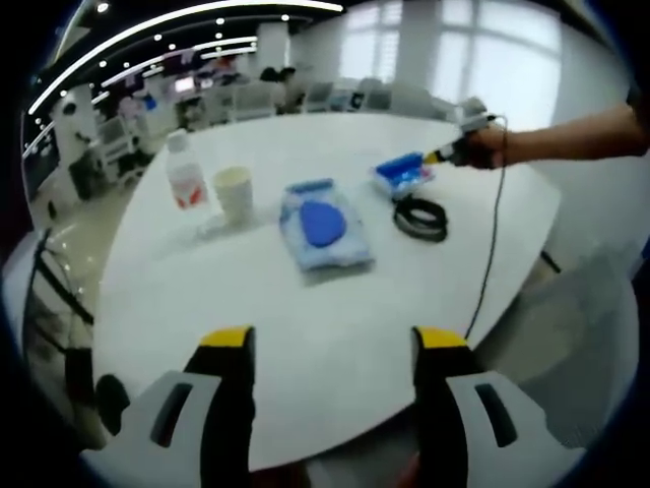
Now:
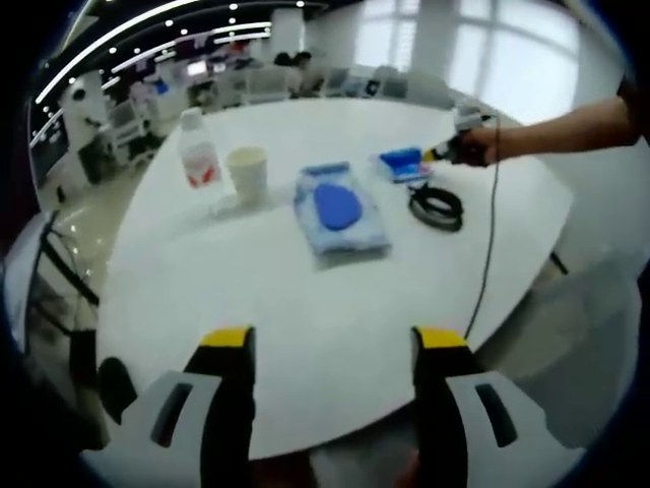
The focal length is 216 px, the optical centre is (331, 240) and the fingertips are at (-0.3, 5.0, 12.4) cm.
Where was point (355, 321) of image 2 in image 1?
[345, 334]
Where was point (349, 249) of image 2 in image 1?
[335, 265]
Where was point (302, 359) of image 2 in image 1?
[296, 371]
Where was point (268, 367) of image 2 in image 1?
[265, 377]
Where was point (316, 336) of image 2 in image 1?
[307, 349]
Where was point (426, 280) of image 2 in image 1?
[411, 291]
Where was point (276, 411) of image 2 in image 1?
[275, 420]
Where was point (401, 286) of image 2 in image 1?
[387, 298]
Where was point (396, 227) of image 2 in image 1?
[381, 240]
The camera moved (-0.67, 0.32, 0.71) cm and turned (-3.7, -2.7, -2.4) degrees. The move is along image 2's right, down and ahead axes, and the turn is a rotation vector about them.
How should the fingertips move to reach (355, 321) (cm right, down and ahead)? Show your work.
In image 1: (345, 334)
Lens distortion: small
With the camera's turn undone = (345, 334) rotated by (3.7, 2.7, 2.4) degrees = (351, 319)
Parallax in x = 351 - 355 = -4 px, too small to triangulate
Depth by eye ≈ 22.4 cm
Right of the camera ≈ 2.7 cm
Down from the camera ≈ 8.9 cm
Offset = (right, down, depth) - fingertips = (2.7, 8.9, 22.4) - (-0.3, 5.0, 12.4) = (3.0, 3.9, 10.0) cm
Between the fingers? no
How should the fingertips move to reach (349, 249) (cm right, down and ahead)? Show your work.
In image 1: (335, 265)
Lens distortion: small
With the camera's turn undone = (335, 265) rotated by (3.7, 2.7, 2.4) degrees = (344, 251)
Parallax in x = 344 - 349 = -5 px, too small to triangulate
Depth by eye ≈ 29.3 cm
Right of the camera = (x - centre x) * depth / focal length = (349 - 331) * 29.3 / 216 = 2.4 cm
Down from the camera = (y - centre y) * depth / focal length = (249 - 240) * 29.3 / 216 = 1.2 cm
Offset = (right, down, depth) - fingertips = (2.4, 1.2, 29.3) - (-0.3, 5.0, 12.4) = (2.7, -3.8, 16.9) cm
Between the fingers? no
